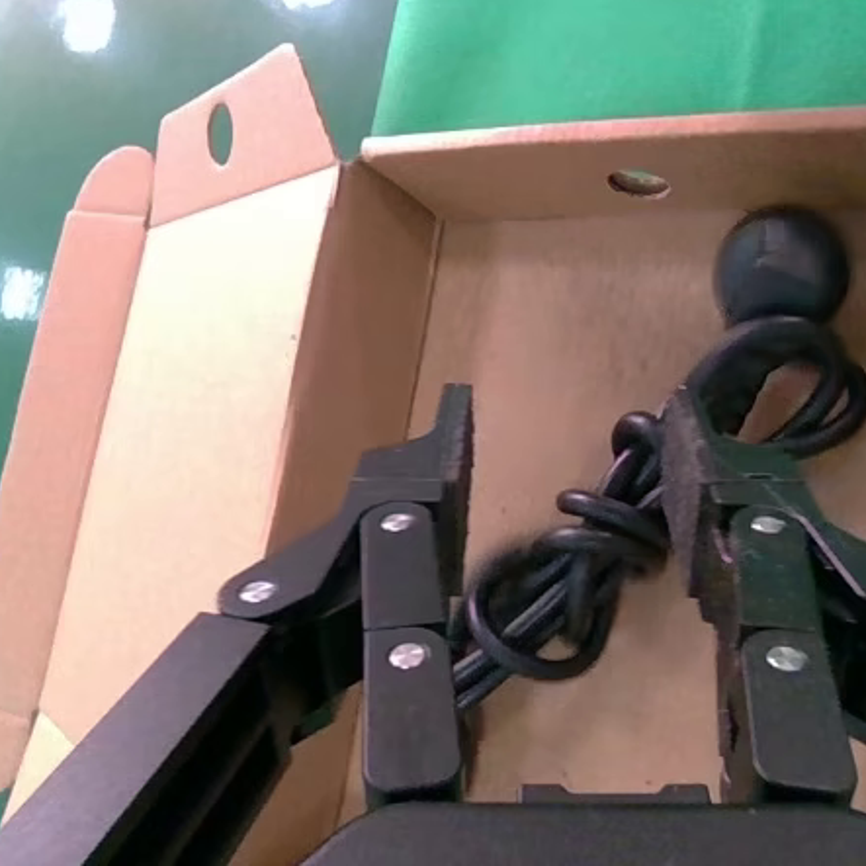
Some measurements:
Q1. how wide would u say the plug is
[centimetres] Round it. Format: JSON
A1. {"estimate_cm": 4}

